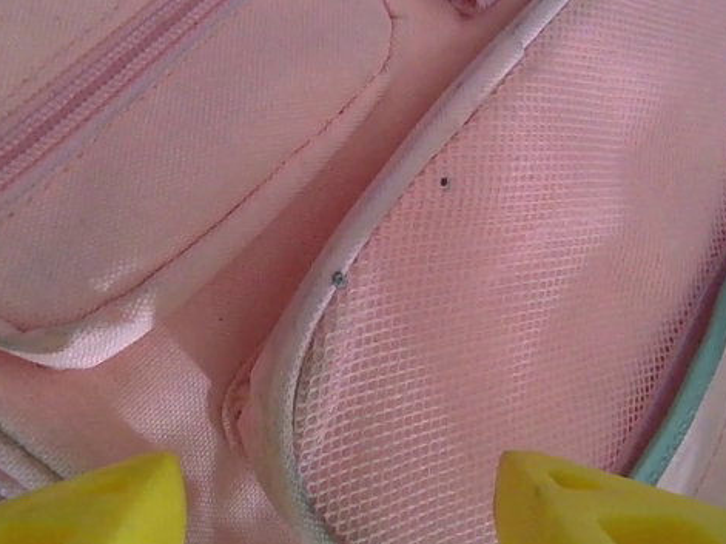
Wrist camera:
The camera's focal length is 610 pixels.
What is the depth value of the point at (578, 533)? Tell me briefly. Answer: The point at (578, 533) sits 6.8 centimetres from the camera.
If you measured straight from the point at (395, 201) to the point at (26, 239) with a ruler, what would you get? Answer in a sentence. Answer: The segment joining the point at (395, 201) and the point at (26, 239) has a length of 6.7 centimetres.
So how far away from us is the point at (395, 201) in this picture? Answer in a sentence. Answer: Along the camera's viewing axis, the point at (395, 201) is 11.9 centimetres out.
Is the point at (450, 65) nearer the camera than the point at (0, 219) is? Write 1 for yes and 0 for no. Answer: 0
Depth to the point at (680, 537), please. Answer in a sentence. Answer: In camera coordinates, the point at (680, 537) has a depth of 7.2 centimetres.
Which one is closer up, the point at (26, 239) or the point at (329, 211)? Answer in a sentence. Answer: Looking at the point at (26, 239) and the point at (329, 211), what sits nearer the lens is the point at (26, 239).
